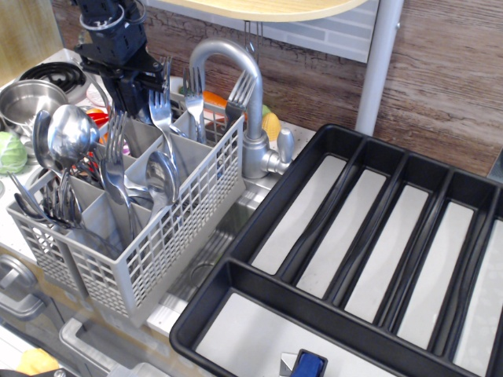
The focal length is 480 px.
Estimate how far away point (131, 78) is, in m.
0.473
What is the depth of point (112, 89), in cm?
49.2
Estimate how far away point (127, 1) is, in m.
0.452
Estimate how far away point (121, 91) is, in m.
0.506
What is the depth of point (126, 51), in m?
0.460
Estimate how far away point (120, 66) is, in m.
0.462
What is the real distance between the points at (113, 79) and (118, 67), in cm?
2.4
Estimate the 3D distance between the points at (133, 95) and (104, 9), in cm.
9.2
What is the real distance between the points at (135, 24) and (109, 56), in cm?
3.9
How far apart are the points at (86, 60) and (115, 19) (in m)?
0.085
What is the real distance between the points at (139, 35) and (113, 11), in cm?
5.1
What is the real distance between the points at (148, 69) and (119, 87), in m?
0.059
